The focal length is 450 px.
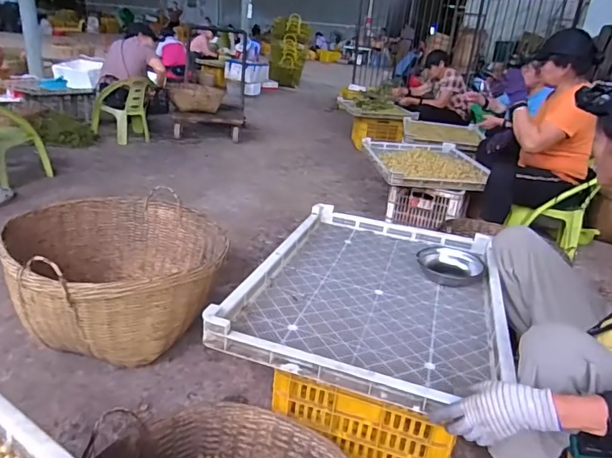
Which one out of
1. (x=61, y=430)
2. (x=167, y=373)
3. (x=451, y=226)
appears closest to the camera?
(x=61, y=430)

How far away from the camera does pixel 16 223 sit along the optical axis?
1.286 m

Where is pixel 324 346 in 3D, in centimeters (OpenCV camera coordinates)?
(3.7, 23.4, 90.4)

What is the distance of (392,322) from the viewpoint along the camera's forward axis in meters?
1.014

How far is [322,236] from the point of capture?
1.388 metres

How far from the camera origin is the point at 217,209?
2.263 metres

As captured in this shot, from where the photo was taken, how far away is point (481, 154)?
7.144 ft

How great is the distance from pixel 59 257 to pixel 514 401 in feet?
4.287

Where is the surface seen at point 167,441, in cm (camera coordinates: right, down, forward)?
(-27.2, 41.9, 88.9)

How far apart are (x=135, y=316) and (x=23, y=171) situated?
1.689 meters

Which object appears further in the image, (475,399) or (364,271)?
(364,271)

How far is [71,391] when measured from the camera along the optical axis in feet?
3.726

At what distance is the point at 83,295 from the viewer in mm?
1017

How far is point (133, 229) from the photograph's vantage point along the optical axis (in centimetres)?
151.2

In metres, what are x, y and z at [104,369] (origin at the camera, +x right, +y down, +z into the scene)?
(-0.539, 0.376, 1.210)

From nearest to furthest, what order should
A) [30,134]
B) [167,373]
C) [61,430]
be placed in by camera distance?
[61,430], [167,373], [30,134]

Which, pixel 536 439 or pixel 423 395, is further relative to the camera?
pixel 536 439

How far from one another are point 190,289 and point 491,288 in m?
0.759

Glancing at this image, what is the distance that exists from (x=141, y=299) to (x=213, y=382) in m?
0.315

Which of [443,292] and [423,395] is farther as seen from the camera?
[443,292]

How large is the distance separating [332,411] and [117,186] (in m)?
2.006

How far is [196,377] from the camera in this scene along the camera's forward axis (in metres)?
1.220

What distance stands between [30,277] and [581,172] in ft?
6.129
